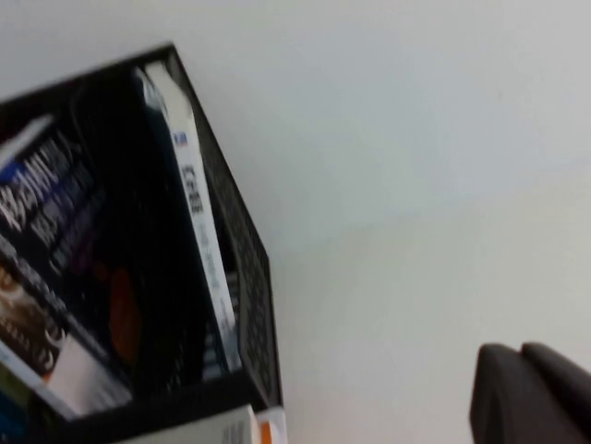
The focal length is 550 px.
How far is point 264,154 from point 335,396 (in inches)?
10.18

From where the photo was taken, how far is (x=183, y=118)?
0.337 metres

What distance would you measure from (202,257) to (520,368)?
0.290 meters

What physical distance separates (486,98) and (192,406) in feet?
1.346

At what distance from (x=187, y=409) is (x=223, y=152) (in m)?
0.277

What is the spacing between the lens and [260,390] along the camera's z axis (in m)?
0.400

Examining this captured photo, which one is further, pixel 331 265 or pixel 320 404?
pixel 331 265

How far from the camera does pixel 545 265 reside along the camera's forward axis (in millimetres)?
502

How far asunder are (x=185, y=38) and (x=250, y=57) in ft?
0.205

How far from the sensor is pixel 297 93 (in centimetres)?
55.1

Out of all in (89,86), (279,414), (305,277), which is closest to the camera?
(279,414)

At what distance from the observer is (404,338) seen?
0.483 meters

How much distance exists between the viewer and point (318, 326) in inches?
20.79

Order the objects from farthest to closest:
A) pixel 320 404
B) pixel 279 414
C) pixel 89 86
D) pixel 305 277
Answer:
pixel 305 277 → pixel 89 86 → pixel 320 404 → pixel 279 414

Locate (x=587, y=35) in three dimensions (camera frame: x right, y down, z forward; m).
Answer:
(0.290, -0.187, 0.540)

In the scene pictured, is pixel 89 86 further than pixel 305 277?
No

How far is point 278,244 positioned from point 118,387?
0.246 metres

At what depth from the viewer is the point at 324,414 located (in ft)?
1.451

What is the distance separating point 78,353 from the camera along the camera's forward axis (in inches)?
17.35

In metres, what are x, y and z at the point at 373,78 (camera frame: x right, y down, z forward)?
(0.084, -0.148, 0.547)

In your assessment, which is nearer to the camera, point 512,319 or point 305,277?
point 512,319

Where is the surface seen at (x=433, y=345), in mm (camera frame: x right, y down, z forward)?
(122, 97, 466)

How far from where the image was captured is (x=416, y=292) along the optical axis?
52.5 cm
